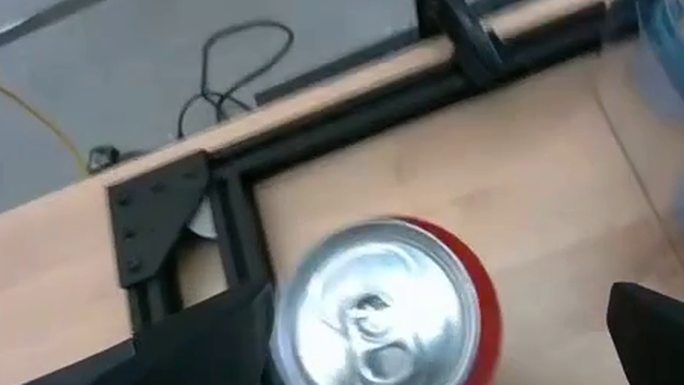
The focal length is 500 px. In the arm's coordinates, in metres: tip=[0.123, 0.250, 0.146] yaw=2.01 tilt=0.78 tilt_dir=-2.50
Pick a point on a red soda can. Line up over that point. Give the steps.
Red soda can: pixel (382, 327)
Going straight down, the gripper lands at: (452, 323)
Offset right in the image ≈ -0.018 m
Offset up in the image ≈ -0.001 m
Image right, in the arm's axes = (cos(yaw), sin(yaw)) = (cos(2.01), sin(2.01)) = (-0.425, 0.905)
Image up, in the arm's axes = (-sin(yaw), cos(yaw)) = (-0.905, -0.425)
Move = offset right × image right + offset up × image up = -0.018 × (-0.425, 0.905) + (-0.001) × (-0.905, -0.425) = (0.009, -0.016) m
Goal = tip + move = (0.123, 0.250) + (0.009, -0.016) = (0.132, 0.234) m
Distance to move = √(0.009² + (-0.016)²) = 0.018 m
Lined up before moving (within 0.02 m)? 0.018 < 0.02, so yes
